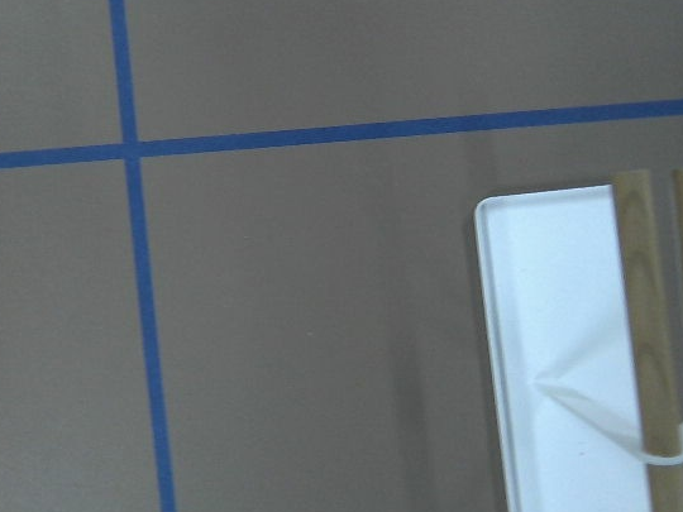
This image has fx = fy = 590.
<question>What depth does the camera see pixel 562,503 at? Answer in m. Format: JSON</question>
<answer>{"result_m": 0.382}</answer>
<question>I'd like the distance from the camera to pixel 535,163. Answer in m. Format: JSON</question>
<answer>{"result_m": 0.377}</answer>
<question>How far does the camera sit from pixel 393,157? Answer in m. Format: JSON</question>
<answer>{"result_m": 0.377}</answer>
